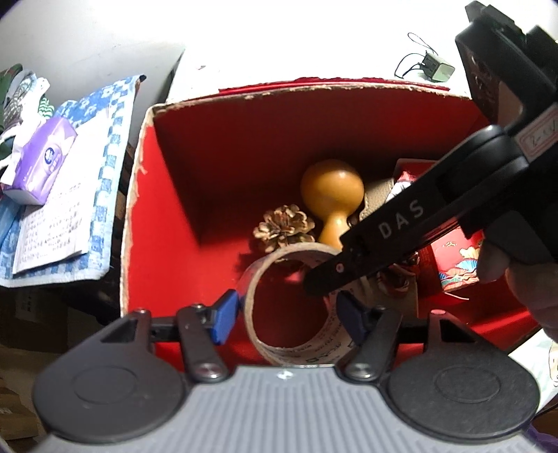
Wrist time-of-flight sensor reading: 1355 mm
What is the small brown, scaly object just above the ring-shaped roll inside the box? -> It is a pine cone.
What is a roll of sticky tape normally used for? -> Sealing or sticking things together
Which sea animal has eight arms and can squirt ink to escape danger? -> An octopus has eight arms and can squirt ink.
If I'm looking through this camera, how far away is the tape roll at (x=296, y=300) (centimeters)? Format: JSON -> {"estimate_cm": 22.1}
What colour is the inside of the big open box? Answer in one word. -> Red
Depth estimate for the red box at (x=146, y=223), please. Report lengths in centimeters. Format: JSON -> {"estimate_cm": 13.2}
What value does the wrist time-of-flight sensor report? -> 1355 mm
